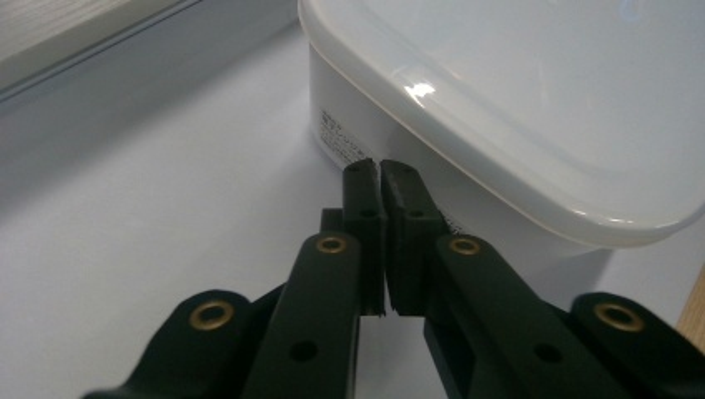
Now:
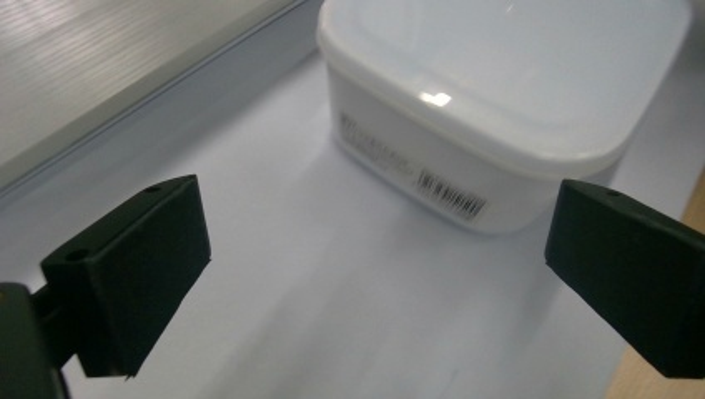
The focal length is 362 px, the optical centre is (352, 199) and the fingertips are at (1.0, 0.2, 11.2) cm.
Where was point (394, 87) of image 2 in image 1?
[385, 80]
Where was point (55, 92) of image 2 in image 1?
out of view
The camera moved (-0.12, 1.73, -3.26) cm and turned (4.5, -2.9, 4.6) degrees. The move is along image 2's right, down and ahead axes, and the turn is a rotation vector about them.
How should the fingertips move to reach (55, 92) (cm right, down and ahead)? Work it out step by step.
Match in image 1: out of view, so can't triangulate
Depth by eye ≈ 17.4 cm
Right of the camera = (x − centre x) × depth ÷ focal length = (55 − 352) × 17.4 ÷ 362 = -14.3 cm
Down from the camera = (y − centre y) × depth ÷ focal length = (92 − 199) × 17.4 ÷ 362 = -5.1 cm
From the fingertips = (right, down, depth) − fingertips = (-14.3, -5.1, 17.4) − (1.0, 0.2, 11.2) = (-15.3, -5.3, 6.2) cm
Would closing now pinch that exact spot? no
